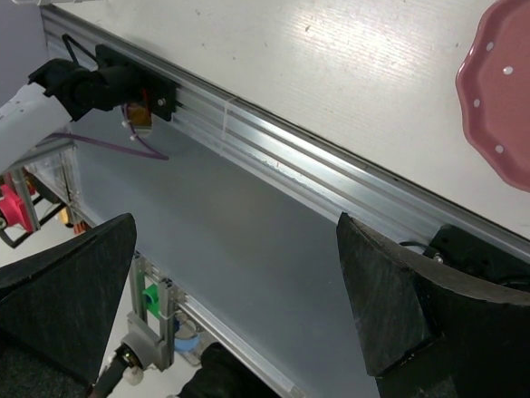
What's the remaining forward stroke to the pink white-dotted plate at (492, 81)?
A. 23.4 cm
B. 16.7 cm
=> B
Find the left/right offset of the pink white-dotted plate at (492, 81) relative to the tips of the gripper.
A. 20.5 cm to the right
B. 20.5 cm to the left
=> A
